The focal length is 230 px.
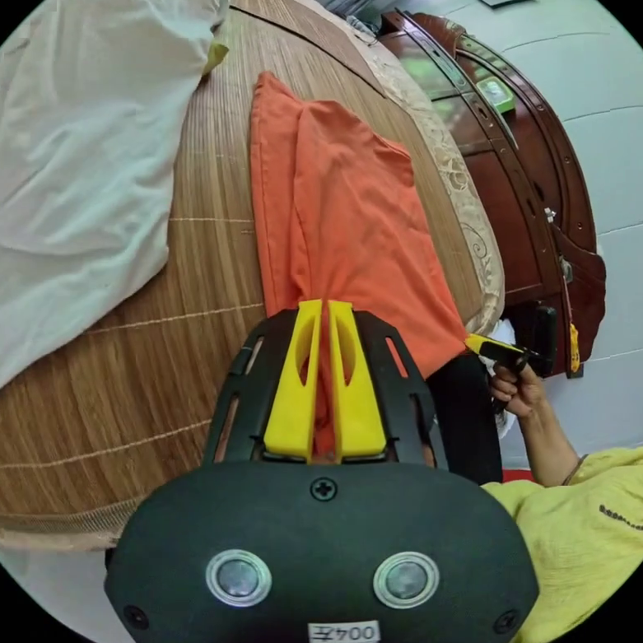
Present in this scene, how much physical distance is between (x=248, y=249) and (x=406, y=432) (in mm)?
160

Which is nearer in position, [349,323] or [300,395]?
[300,395]

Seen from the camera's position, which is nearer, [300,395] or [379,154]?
[300,395]

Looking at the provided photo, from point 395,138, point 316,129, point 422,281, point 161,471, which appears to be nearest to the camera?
point 161,471

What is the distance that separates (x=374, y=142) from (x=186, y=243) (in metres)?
0.332

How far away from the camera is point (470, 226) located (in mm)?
661

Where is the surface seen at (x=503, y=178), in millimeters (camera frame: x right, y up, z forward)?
(720, 552, 634)

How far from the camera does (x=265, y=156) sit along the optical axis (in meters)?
0.178

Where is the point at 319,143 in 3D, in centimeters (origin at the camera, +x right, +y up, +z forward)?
(-0.2, 19.3, 20.9)

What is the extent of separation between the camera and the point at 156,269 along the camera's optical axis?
0.387 feet

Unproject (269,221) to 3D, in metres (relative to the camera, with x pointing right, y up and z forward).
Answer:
(-0.042, 0.081, 0.174)

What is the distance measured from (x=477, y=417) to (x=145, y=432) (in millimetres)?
522

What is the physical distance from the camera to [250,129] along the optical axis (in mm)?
180

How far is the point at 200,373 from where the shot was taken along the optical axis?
133 millimetres

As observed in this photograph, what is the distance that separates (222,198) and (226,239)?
3.7 centimetres

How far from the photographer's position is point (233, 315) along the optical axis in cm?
15.4

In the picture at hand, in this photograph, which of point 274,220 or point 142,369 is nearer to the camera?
point 142,369

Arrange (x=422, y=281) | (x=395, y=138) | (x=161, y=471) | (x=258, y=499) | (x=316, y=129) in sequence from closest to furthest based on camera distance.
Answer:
1. (x=258, y=499)
2. (x=161, y=471)
3. (x=316, y=129)
4. (x=422, y=281)
5. (x=395, y=138)

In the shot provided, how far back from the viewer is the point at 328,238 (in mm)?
204

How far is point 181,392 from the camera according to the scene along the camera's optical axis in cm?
12.3

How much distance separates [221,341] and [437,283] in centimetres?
33.2

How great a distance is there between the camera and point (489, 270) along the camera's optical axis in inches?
26.28
